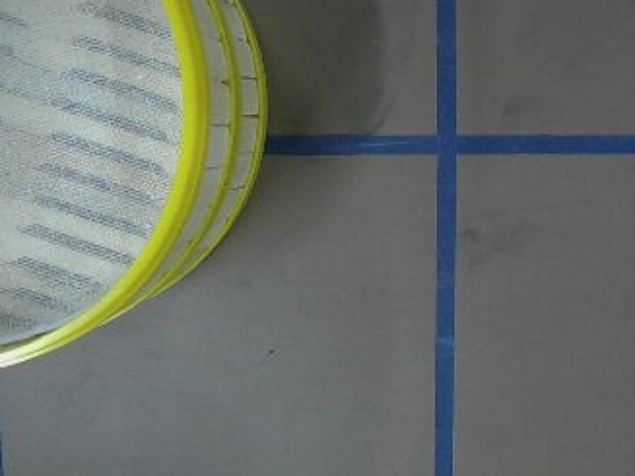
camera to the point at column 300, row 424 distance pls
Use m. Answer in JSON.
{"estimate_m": 0.486}

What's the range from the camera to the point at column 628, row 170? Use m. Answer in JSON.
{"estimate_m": 0.445}

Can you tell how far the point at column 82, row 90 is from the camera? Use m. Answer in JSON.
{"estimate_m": 0.389}

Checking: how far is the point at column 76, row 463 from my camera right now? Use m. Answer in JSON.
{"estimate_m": 0.507}

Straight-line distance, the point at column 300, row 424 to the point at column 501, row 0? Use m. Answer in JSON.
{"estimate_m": 0.245}

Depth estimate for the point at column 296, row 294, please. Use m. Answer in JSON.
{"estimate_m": 0.478}

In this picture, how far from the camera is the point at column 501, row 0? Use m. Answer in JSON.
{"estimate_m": 0.443}

